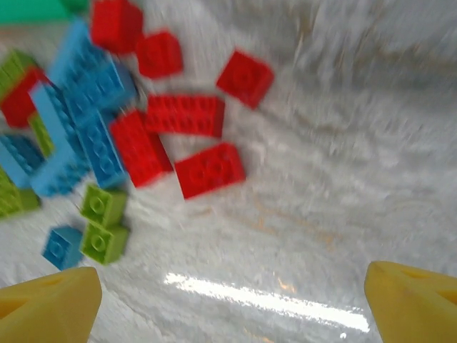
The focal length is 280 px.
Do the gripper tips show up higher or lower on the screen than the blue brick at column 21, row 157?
The gripper tips are lower in the image.
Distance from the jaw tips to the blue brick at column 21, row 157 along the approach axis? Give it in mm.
Around 191 mm forward.
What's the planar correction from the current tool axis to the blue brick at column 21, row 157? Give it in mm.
The gripper should go 211 mm left and 35 mm down.
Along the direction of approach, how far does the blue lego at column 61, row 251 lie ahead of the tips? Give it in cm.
Something like 14.0 cm.
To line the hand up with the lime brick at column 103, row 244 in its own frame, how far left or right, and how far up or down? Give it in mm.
To center the lime brick at column 103, row 244 on the tool axis, the gripper moves 113 mm left and 94 mm down.
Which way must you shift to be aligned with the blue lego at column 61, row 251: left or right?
Left!
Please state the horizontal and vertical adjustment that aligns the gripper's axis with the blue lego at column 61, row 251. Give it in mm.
The in-plane displacement from the gripper axis to the blue lego at column 61, row 251 amounts to 164 mm left and 112 mm down.
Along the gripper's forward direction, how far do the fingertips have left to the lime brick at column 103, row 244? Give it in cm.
Around 12.9 cm to go.
